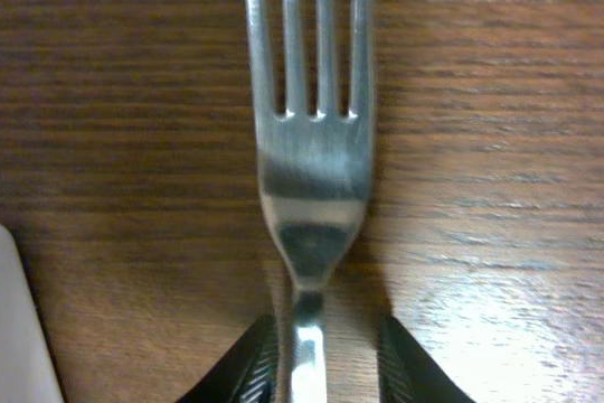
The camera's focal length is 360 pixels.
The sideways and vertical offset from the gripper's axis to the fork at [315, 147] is 0.2 cm to the left and 4.8 cm up.
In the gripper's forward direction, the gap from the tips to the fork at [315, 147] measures 0.7 cm.
